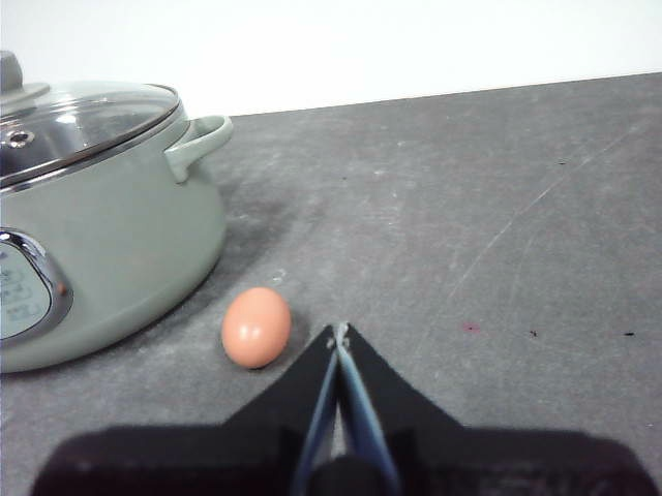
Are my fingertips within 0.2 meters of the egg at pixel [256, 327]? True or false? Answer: true
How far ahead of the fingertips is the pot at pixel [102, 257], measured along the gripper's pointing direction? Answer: approximately 154 millimeters
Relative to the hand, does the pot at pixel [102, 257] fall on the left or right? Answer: left
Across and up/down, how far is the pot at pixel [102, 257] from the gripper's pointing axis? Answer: left by 146 millimeters; down by 40 millimeters
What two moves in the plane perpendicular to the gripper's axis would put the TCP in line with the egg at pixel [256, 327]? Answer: left by 50 millimeters; down by 75 millimeters
